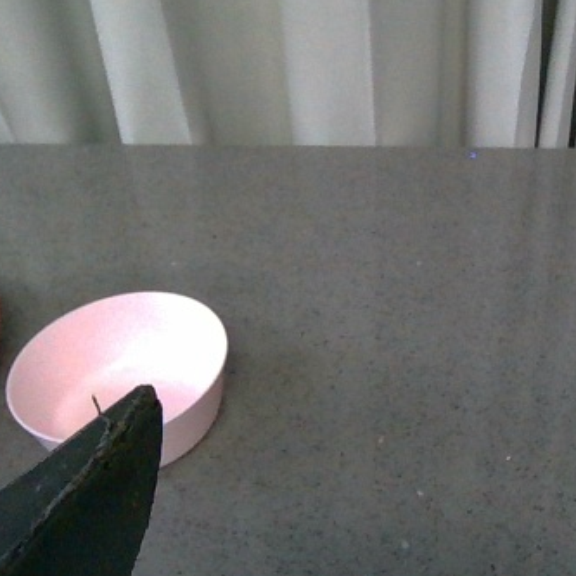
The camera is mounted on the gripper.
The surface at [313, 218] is 0.0 cm above the table.
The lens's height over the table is 30.2 cm.
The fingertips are 22.9 cm off the table.
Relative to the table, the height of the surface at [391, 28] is 13.2 cm.
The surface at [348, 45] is 11.6 cm above the table.
